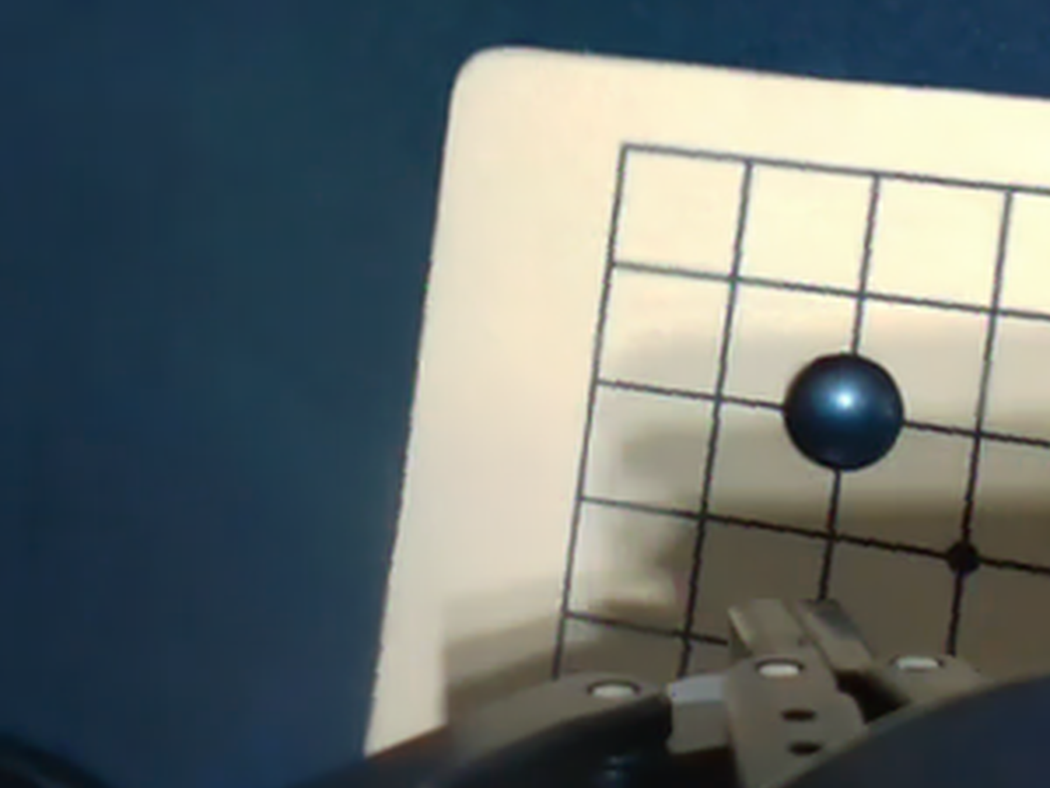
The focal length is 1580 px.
* **width of the small glossy black stone at pixel x=841, y=401:** 0.8 inches
